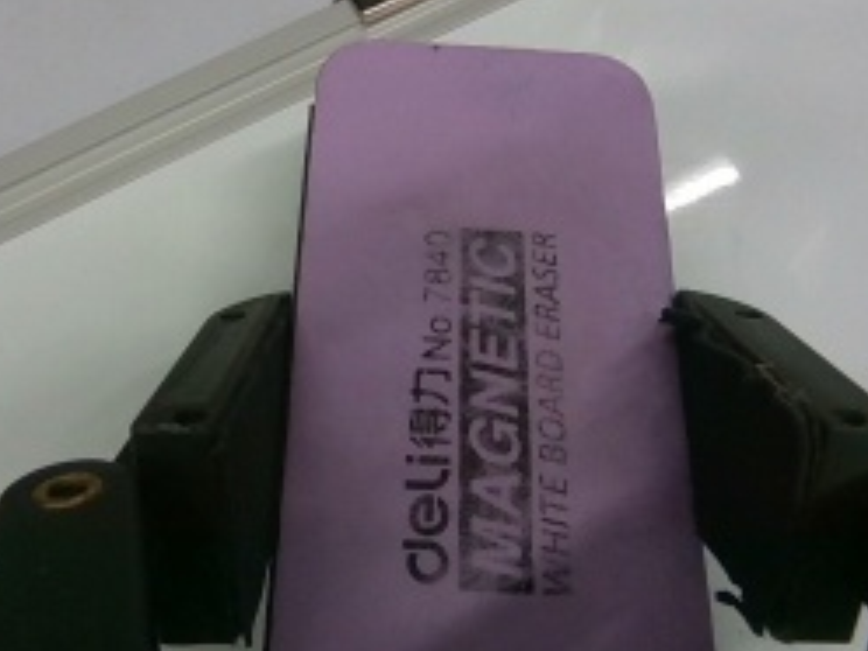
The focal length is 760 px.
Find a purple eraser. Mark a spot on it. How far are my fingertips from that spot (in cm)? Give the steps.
Where the fingertips would meet: pixel (474, 376), depth ~ 11.4 cm
Purple eraser: pixel (488, 607), depth ~ 7.6 cm
Forward = object depth - fingertip depth = 7.6 - 11.4 = -3.8 cm
Right of the fingertips ~ -0.2 cm
Down from the fingertips ~ 2.1 cm
Total distance = sqrt(forward**2 + right**2 + down**2) = sqrt((-3.8)**2 + (-0.2)**2 + 2.1**2) = 4.3 cm
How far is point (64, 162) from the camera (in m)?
0.15
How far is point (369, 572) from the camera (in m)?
0.08
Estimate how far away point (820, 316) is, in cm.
12.7
